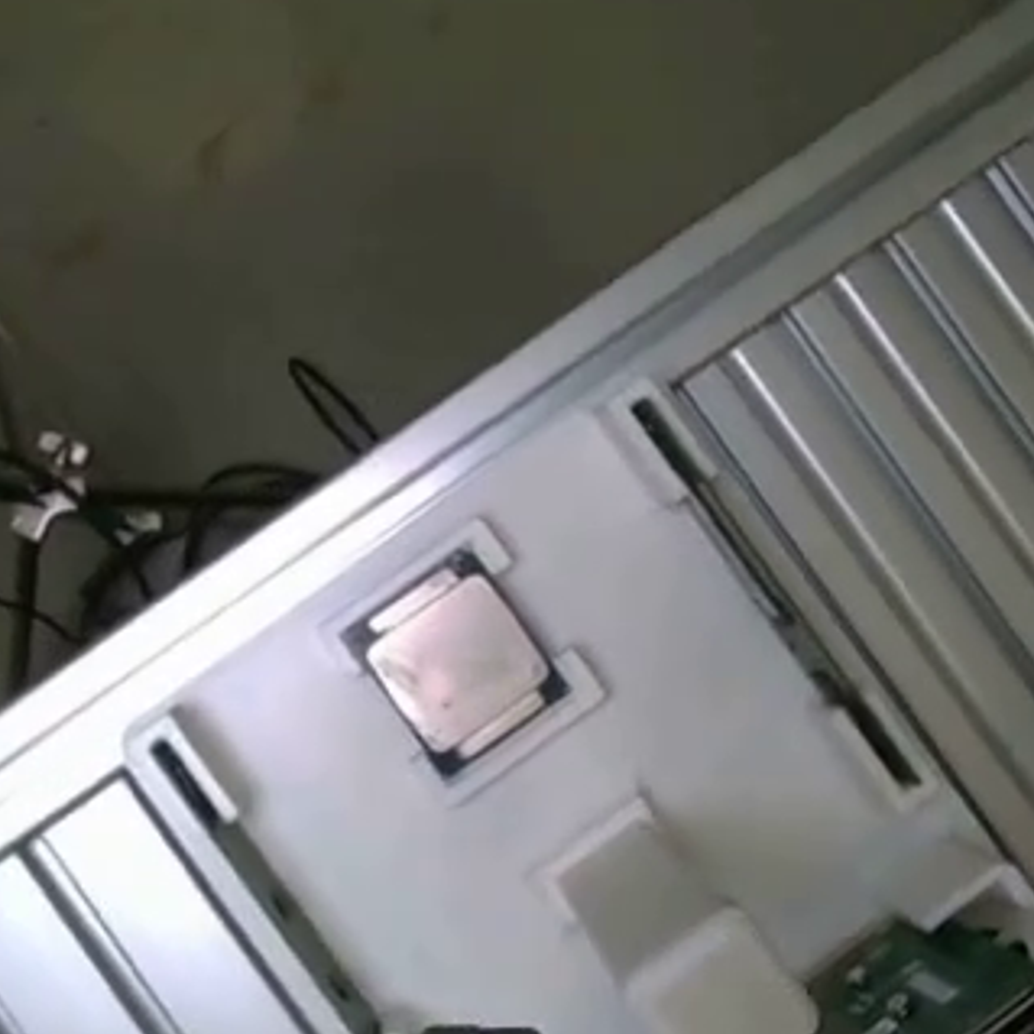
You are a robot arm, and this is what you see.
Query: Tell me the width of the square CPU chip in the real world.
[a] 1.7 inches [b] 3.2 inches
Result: a
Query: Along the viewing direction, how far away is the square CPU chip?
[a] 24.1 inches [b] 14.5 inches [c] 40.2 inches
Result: b
